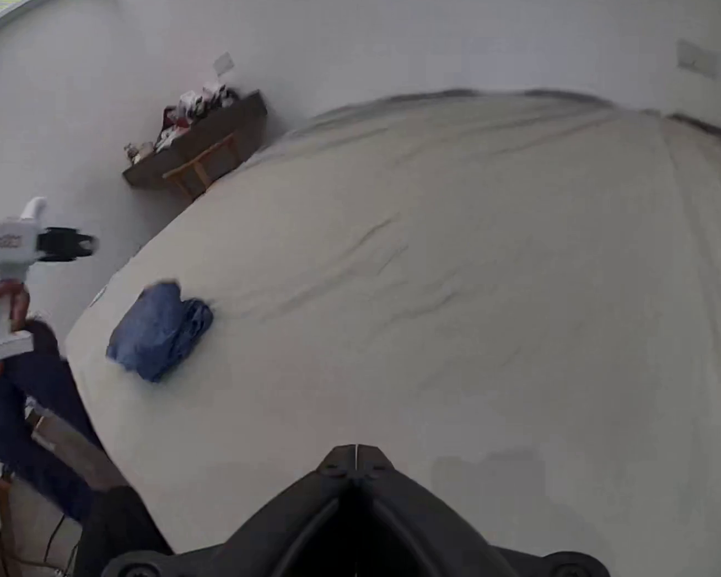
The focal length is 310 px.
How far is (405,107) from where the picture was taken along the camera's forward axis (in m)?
1.07

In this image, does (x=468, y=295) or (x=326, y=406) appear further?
(x=468, y=295)

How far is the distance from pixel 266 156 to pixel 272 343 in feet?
3.16

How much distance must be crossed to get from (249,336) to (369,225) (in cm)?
26.9

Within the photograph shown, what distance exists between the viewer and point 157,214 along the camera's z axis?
1961 mm

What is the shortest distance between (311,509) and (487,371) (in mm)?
260

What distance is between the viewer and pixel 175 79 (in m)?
1.60

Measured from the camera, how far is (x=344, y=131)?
3.385 ft

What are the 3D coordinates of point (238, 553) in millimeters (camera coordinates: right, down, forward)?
(-26, 56, 48)

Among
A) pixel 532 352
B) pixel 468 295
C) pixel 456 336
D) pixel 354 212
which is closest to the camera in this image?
pixel 532 352

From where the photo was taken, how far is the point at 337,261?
0.49m

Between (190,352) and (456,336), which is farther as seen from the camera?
(190,352)

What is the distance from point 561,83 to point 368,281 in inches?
44.53

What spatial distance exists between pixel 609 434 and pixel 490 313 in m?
0.18

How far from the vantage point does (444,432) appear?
25.6cm

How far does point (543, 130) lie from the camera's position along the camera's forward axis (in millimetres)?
659

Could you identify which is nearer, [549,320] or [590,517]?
[590,517]

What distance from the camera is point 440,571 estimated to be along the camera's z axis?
4.4 cm

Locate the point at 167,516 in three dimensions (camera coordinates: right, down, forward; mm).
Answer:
(-225, 256, 250)

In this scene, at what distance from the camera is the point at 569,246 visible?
36.8 cm

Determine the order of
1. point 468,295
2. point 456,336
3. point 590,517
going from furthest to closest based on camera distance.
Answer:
point 468,295 > point 456,336 > point 590,517

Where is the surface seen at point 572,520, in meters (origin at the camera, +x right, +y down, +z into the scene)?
(0.171, 0.177, 0.163)

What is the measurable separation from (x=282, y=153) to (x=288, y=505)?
46.51 inches
